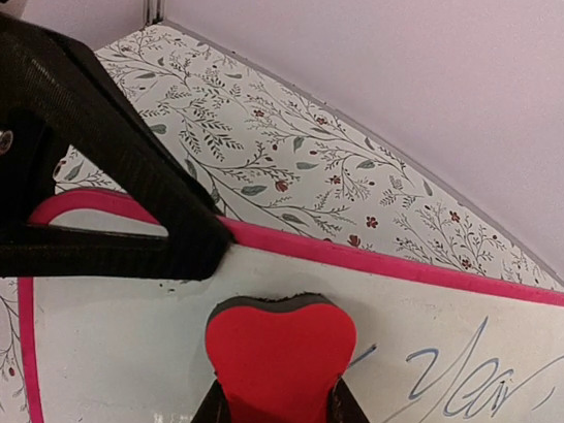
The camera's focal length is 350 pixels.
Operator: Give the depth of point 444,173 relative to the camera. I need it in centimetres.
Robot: 50.6
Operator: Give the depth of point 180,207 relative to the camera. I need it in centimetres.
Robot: 8.1
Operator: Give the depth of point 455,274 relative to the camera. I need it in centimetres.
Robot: 10.9
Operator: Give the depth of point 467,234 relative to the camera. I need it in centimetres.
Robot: 44.9
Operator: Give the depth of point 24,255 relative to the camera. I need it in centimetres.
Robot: 7.1
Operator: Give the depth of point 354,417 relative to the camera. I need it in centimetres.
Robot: 6.8
